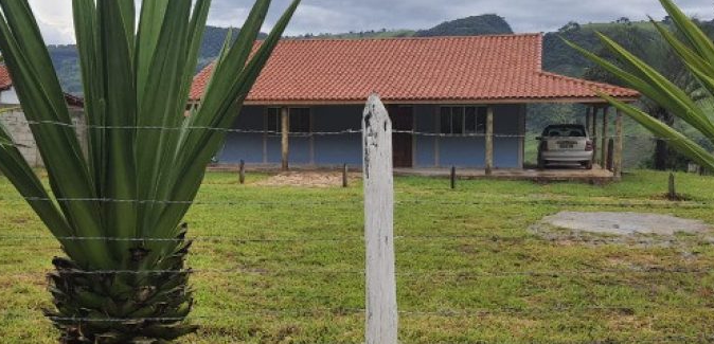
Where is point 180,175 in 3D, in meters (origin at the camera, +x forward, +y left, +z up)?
(2.84, 0.70, -0.01)

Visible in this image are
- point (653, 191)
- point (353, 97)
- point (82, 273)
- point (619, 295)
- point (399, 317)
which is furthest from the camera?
point (353, 97)

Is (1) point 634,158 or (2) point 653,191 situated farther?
(1) point 634,158

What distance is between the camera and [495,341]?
4.79 metres

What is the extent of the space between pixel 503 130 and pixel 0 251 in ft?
49.3

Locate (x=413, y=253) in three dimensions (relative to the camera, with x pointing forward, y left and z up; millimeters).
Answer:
(8041, -631, -910)

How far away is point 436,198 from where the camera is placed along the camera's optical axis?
13.8m

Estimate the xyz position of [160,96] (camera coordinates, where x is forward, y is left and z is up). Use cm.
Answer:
(274, 75, 29)

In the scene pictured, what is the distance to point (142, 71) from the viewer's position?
283 centimetres

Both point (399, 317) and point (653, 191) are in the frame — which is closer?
point (399, 317)

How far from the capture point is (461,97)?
18.5 meters

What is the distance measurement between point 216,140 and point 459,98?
635 inches

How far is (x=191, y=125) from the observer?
2944mm

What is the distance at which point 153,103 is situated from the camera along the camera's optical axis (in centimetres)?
274

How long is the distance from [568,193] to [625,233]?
221 inches

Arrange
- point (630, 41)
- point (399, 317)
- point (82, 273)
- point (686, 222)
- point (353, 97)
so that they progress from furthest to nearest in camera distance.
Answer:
point (630, 41) → point (353, 97) → point (686, 222) → point (399, 317) → point (82, 273)

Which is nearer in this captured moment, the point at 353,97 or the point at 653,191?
the point at 653,191

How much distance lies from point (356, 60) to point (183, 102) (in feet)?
65.8

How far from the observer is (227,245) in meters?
8.51

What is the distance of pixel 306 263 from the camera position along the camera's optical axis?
7360mm

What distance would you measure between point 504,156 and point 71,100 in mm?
12143

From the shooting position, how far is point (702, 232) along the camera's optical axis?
10.0m

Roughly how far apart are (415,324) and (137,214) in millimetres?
2899
